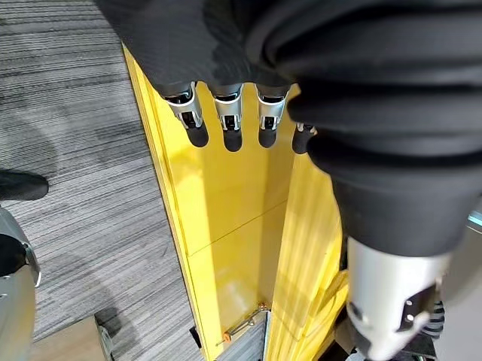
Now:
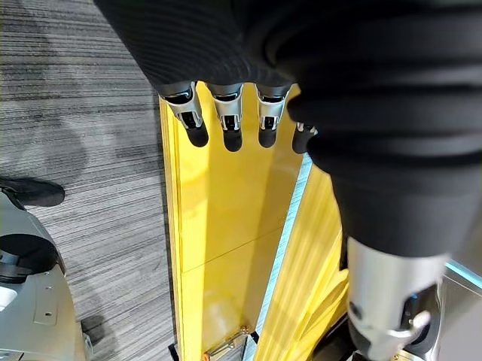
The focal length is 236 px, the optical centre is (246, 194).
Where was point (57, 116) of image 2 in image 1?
[21, 97]
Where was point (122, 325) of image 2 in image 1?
[138, 314]
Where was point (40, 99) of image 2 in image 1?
out of view
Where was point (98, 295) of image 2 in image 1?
[107, 287]
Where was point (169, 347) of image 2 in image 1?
[190, 330]
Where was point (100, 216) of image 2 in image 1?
[93, 205]
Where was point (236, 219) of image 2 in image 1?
[239, 193]
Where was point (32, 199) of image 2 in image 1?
[13, 193]
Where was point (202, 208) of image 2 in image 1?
[198, 184]
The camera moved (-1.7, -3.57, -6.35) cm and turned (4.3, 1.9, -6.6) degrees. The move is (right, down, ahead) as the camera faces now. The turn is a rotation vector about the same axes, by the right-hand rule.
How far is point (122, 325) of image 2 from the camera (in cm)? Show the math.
Match in image 1: (138, 314)
Lens distortion: small
Without the rotation = (138, 314) rotated by (-4.3, -1.9, 6.6) degrees = (109, 325)
Shift in x = 109 − 122 = -13 px
Pixels from centre = 109 − 246 = -137 px
Depth = (focal length × move right − pixels from centre × move ahead) / shift = (236 × (-1.7) − (-137) × (-6.35)) / (-13) = (-401.2 − 869.95) / (-13) = -1271.15 / (-13) = 97.8 cm
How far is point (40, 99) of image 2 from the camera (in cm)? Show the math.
Match in image 1: out of view, so can't triangulate
Depth ≈ 50.3 cm
